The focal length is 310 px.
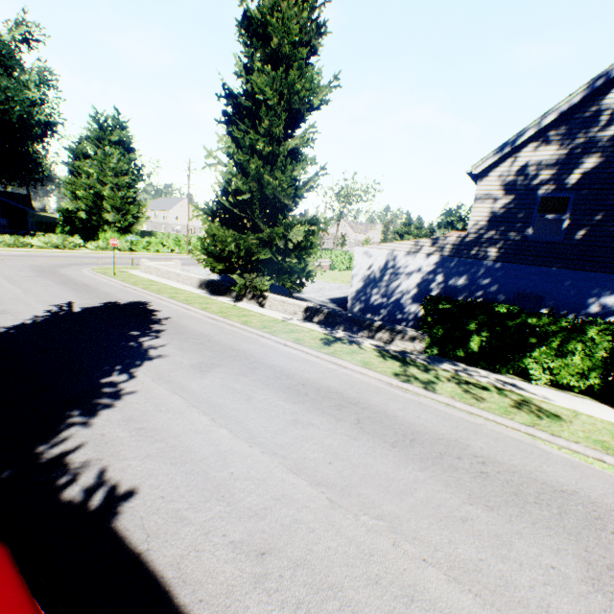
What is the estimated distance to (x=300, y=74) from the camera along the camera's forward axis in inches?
553

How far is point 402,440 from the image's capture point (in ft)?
19.2

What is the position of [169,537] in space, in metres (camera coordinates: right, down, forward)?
(-1.60, 2.68, 3.57)

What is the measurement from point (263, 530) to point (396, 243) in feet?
42.6

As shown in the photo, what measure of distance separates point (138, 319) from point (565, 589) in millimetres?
12512

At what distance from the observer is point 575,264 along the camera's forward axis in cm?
1073

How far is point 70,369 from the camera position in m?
7.21

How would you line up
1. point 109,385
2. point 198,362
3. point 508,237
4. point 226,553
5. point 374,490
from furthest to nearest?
point 508,237
point 198,362
point 109,385
point 374,490
point 226,553

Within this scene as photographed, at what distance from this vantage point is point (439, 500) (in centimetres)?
454

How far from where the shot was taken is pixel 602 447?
243 inches

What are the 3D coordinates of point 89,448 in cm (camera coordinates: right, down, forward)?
(-341, 222, 482)

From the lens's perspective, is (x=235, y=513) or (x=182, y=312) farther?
(x=182, y=312)

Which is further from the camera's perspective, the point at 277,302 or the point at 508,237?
the point at 277,302

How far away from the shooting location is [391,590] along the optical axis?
3.27 metres

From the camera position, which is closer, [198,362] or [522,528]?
[522,528]

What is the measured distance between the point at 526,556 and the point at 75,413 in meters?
7.28

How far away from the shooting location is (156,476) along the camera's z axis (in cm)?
442

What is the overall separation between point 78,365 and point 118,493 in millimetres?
4714

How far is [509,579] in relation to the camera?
3504mm

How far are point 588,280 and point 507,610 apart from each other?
11.3m

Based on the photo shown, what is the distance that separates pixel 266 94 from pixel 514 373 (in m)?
14.5

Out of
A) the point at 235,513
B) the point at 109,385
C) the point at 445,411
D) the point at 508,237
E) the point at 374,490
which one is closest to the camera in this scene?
the point at 235,513

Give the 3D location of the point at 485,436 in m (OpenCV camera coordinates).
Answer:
(3.70, 2.67, 6.35)
